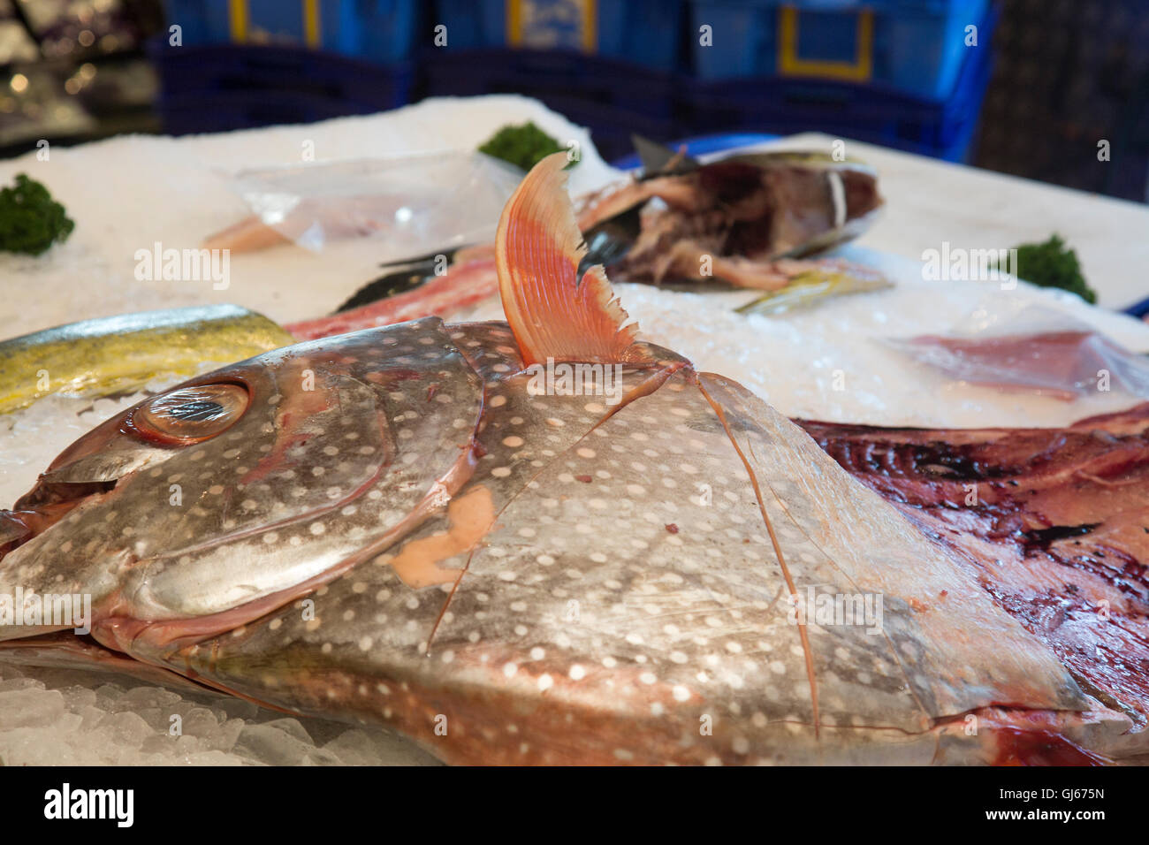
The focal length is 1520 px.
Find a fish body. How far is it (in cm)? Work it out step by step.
Pixel: (674, 238)
Edge pixels: (293, 325), (881, 201)
Size in the image = sqrt((881 - 293)**2 + (325 - 201)**2) = 601 px
Physical size ~ 59.4 cm
Depth = focal length * physical size / size in the image = 1520 * 59.4 / 601 = 150.2 cm
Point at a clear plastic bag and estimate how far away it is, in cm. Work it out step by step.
Pixel: (374, 201)
Edge pixels: (203, 243), (513, 190)
Size in the image = sqrt((513 - 203)**2 + (243 - 190)**2) = 314 px
Physical size ~ 32.3 cm
Depth = focal length * physical size / size in the image = 1520 * 32.3 / 314 = 156.4 cm
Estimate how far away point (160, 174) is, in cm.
162.4
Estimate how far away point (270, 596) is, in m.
0.90
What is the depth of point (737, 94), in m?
2.12
